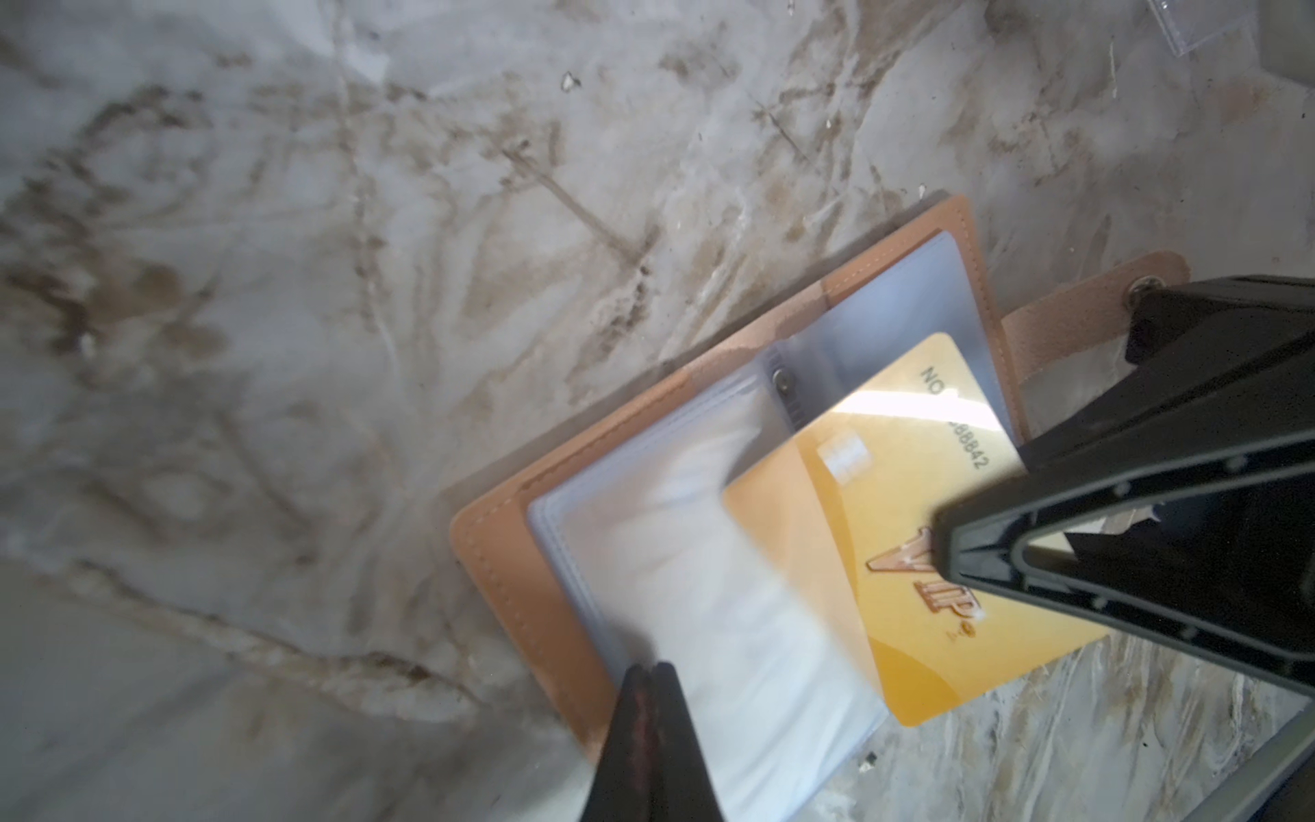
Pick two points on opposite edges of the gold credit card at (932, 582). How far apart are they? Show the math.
Physical size ≈ 7.9 cm
Opposite edges: (830, 407), (993, 688)
Apparent size = √((993 - 830)² + (688 - 407)²) = 325 px
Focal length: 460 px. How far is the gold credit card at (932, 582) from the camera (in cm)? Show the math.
Distance from the camera = focal length · physical size / apparent size = 460 · 7.9 / 325 = 11.2 cm
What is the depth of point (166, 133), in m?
0.07
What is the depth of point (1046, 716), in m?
0.17
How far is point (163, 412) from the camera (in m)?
0.07
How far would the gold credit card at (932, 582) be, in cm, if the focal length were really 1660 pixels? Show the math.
Distance from the camera = focal length · physical size / apparent size = 1660 · 7.9 / 325 = 40.4 cm
